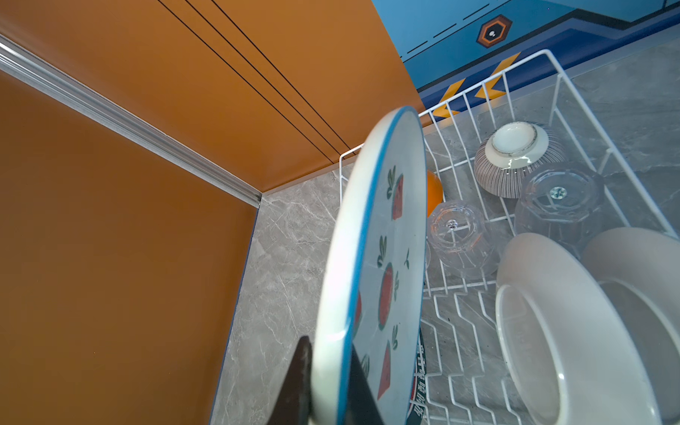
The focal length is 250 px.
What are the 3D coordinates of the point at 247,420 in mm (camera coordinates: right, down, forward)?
(-196, 409, 533)

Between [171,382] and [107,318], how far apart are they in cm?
21.0

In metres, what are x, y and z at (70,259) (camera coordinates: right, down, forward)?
(-0.556, 0.090, 0.488)

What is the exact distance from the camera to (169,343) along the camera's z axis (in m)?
0.61

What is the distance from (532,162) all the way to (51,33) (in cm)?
83.1

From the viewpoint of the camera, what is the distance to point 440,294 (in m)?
0.41

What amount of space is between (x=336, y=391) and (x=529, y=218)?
0.30 meters

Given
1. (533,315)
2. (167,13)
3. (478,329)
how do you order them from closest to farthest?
1. (533,315)
2. (478,329)
3. (167,13)

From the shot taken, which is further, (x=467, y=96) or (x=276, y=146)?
(x=276, y=146)

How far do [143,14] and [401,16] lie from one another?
428 millimetres

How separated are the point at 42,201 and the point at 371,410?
0.73 metres

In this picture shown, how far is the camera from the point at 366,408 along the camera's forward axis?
0.208 feet

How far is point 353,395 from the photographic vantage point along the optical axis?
0.07 metres

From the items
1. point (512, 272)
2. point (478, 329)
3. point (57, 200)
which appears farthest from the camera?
point (57, 200)

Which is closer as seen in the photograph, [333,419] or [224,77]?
[333,419]

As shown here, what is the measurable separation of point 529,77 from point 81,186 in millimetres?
922

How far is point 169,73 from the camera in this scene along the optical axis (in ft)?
1.61

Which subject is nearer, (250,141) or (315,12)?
(315,12)

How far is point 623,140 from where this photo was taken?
13.89 inches

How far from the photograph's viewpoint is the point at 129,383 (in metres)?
0.53

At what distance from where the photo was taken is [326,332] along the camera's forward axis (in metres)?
0.07

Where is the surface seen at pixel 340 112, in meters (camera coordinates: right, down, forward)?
(-0.002, -0.211, 0.562)

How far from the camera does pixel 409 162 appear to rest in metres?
0.16
